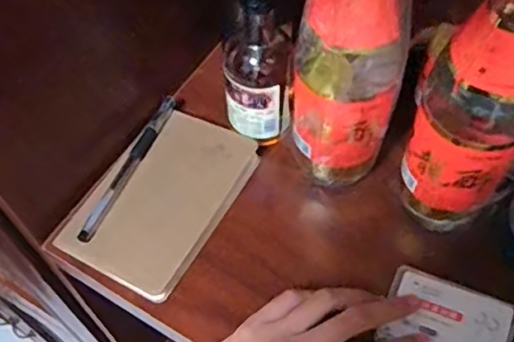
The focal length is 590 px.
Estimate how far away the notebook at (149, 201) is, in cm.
46.8
